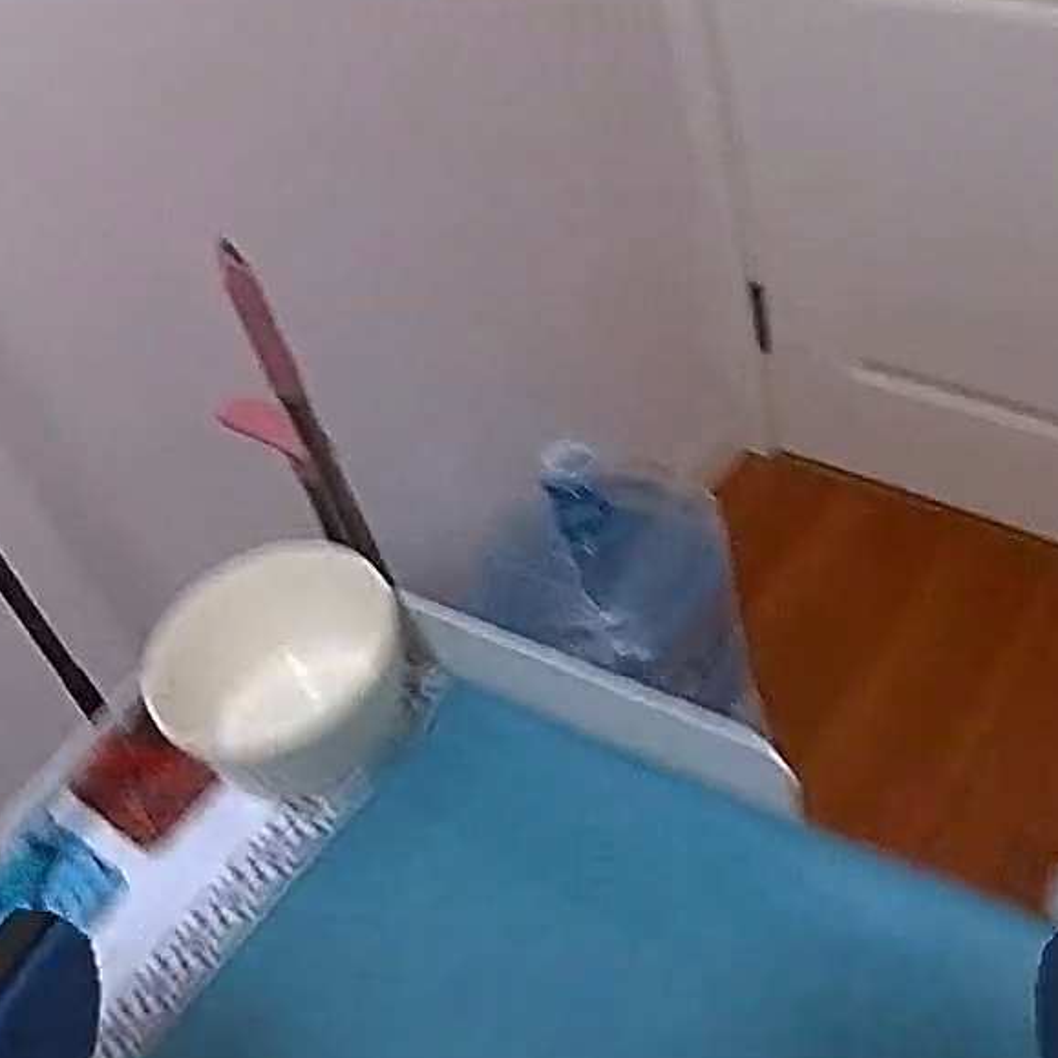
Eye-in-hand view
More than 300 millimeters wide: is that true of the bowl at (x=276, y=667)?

no

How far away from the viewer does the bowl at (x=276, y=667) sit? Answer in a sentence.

The bowl at (x=276, y=667) appears at a camera distance of 478 millimeters.

